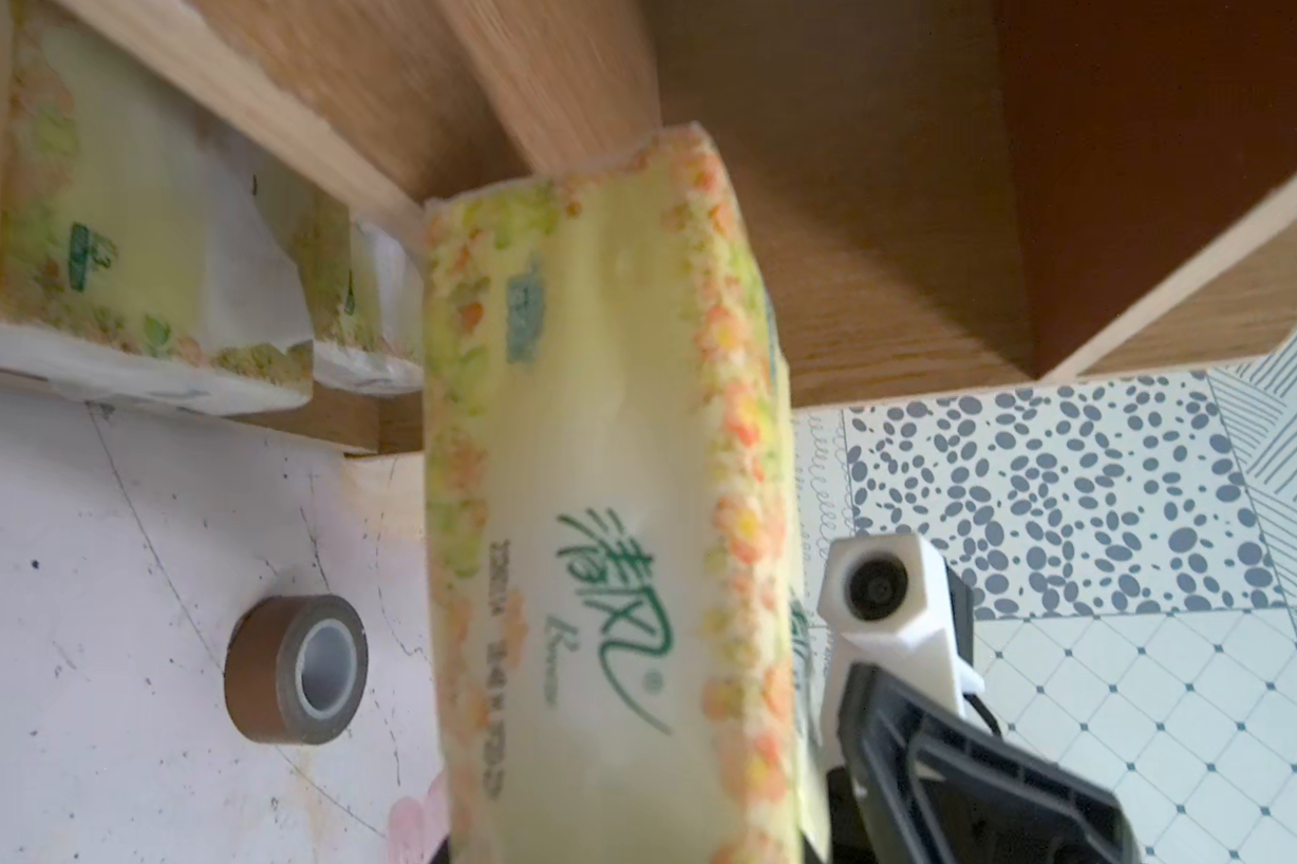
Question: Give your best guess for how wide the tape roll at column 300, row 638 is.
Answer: approximately 0.057 m

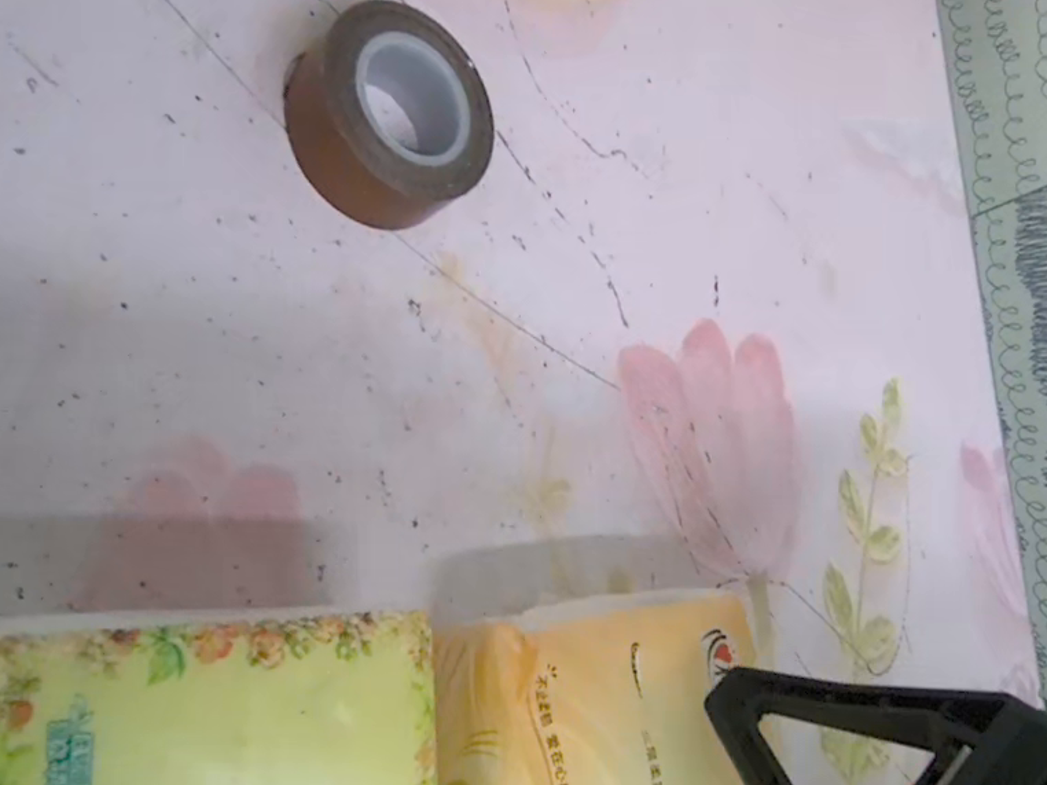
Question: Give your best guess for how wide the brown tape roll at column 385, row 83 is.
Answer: approximately 0.060 m

